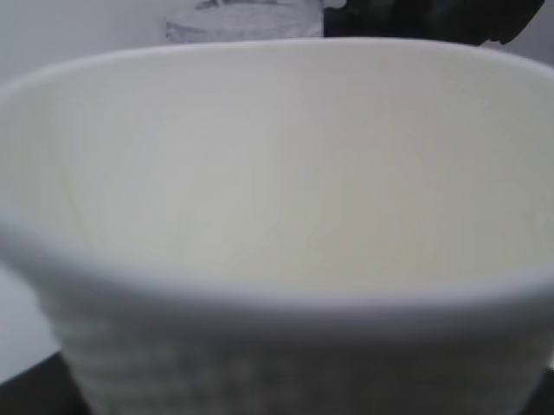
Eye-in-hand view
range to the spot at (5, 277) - 0.368 meters
